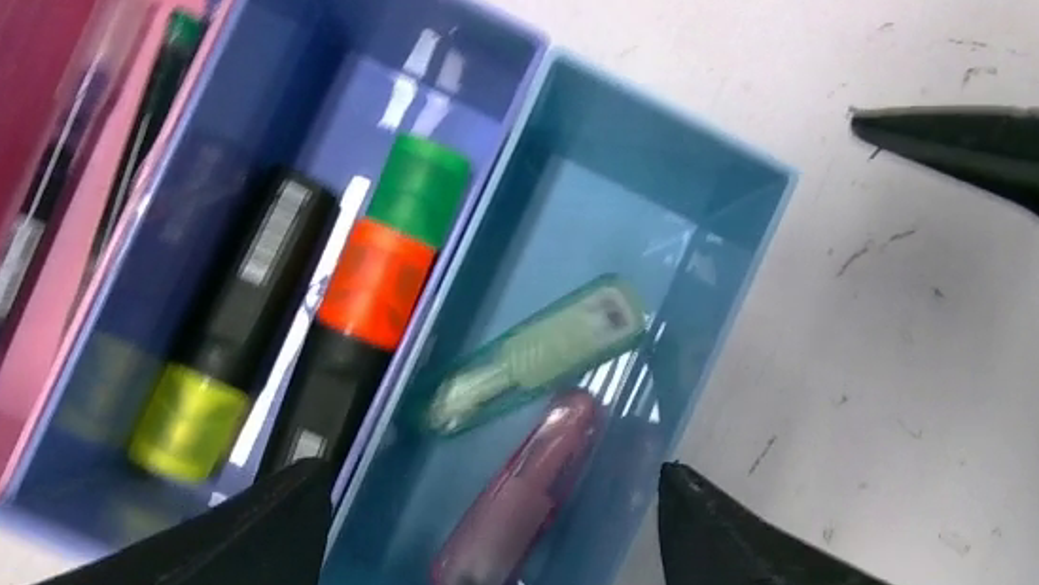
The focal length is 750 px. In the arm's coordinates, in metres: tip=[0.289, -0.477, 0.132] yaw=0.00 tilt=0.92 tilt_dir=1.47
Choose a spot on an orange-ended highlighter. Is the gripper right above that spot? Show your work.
Orange-ended highlighter: at (390, 248)
Spot straight below the gripper: (463, 449)
Error right in the image ≈ -0.024 m
Error up in the image ≈ 0.061 m
Image right, in the arm's axes = (cos(yaw), sin(yaw)) = (cos(0.00), sin(0.00)) = (1.000, 0.000)
Image up, in the arm's axes = (-sin(yaw), cos(yaw)) = (0.000, 1.000)
Move = error right × image right + error up × image up = -0.024 × (1.000, 0.000) + 0.061 × (0.000, 1.000) = (-0.024, 0.061) m
Target = tip + move = (0.289, -0.477) + (-0.024, 0.061) = (0.265, -0.416) m
Length of the move = √((-0.024)² + 0.061²) = 0.066 m
Lined up (within 0.02 m)? 0.066 ≥ 0.02, so no
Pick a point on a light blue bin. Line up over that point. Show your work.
Light blue bin: at (610, 182)
Spot straight below the gripper: (463, 449)
Error right in the image ≈ 0.050 m
Error up in the image ≈ 0.093 m
Image right, in the arm's axes = (cos(yaw), sin(yaw)) = (cos(0.00), sin(0.00)) = (1.000, 0.000)
Image up, in the arm's axes = (-sin(yaw), cos(yaw)) = (0.000, 1.000)
Move = error right × image right + error up × image up = 0.050 × (1.000, 0.000) + 0.093 × (0.000, 1.000) = (0.050, 0.093) m
Target = tip + move = (0.289, -0.477) + (0.050, 0.093) = (0.339, -0.384) m
Length of the move = √(0.050² + 0.093²) = 0.106 m
Lined up before moving (within 0.02 m)? 0.106 ≥ 0.02, so no
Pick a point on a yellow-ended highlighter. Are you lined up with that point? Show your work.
Yellow-ended highlighter: at (184, 434)
Spot straight below the gripper: (463, 449)
Error right in the image ≈ -0.088 m
Error up in the image ≈ 0.006 m
Image right, in the arm's axes = (cos(yaw), sin(yaw)) = (cos(0.00), sin(0.00)) = (1.000, 0.000)
Image up, in the arm's axes = (-sin(yaw), cos(yaw)) = (0.000, 1.000)
Move = error right × image right + error up × image up = -0.088 × (1.000, 0.000) + 0.006 × (0.000, 1.000) = (-0.088, 0.006) m
Target = tip + move = (0.289, -0.477) + (-0.088, 0.006) = (0.201, -0.471) m
Length of the move = √((-0.088)² + 0.006²) = 0.088 m
Lined up (within 0.02 m)? 0.088 ≥ 0.02, so no
